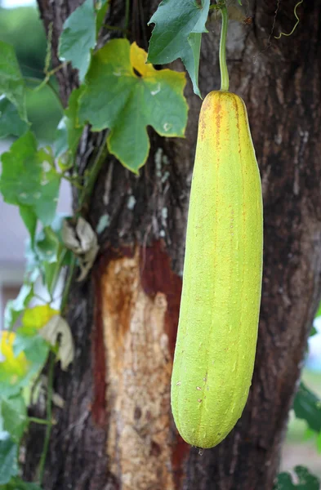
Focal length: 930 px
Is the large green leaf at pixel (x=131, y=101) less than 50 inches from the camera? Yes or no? yes
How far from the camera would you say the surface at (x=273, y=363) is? approx. 43.6 inches
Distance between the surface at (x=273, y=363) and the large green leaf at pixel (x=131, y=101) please approx. 13.9 inches
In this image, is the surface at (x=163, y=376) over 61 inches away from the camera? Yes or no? no
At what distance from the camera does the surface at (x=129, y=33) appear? approx. 40.7 inches
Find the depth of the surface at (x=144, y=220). approx. 42.6 inches
